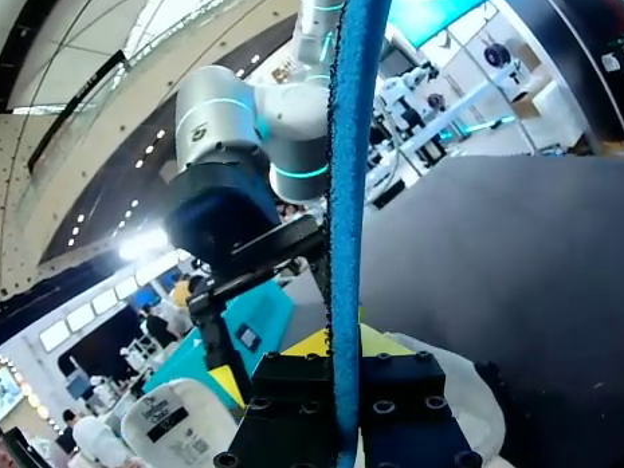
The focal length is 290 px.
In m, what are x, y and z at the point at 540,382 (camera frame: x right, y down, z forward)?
(0.151, 0.108, 0.127)

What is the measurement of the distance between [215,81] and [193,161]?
0.422ft

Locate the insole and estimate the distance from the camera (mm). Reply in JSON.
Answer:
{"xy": [352, 157], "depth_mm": 56}

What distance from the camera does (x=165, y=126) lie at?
18.756ft

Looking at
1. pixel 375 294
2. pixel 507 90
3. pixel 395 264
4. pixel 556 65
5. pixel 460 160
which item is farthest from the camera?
pixel 507 90

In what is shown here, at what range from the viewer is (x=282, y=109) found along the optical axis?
12.55 inches

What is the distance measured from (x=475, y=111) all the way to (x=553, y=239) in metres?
4.821

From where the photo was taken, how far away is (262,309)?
64.4cm

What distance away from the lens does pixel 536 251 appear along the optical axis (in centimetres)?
23.0

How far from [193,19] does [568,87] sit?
252.98 inches

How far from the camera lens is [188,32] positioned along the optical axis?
451.2 centimetres

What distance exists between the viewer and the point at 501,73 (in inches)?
70.03

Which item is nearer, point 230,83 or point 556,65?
point 230,83

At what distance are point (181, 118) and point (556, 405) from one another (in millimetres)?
416

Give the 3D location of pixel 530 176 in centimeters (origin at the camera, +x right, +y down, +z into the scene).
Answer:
(34.1, -8.8, 34.3)

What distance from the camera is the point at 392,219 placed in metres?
0.770

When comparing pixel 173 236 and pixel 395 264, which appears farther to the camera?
pixel 395 264

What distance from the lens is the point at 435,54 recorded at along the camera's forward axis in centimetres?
356.0
